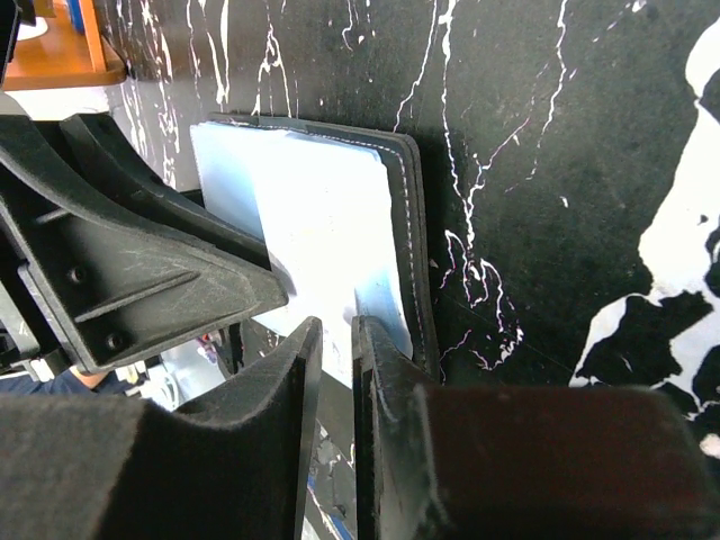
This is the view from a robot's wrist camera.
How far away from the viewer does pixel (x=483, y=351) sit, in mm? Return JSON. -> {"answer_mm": 118}
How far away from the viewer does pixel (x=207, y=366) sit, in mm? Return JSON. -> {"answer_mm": 479}
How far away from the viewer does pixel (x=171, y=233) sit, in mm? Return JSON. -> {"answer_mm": 169}
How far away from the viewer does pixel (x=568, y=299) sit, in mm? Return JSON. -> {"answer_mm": 93}
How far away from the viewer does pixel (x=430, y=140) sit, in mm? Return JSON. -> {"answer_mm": 112}
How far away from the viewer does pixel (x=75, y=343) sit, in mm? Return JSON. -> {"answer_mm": 169}
